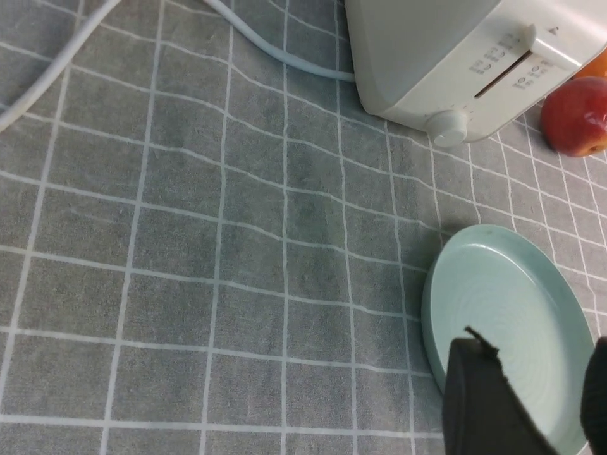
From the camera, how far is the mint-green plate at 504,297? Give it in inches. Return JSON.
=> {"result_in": 18.7}
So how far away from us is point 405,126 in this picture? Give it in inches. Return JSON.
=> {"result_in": 18.0}
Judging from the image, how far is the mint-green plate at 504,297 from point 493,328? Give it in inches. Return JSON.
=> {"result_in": 1.4}
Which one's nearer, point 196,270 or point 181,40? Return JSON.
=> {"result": "point 196,270"}
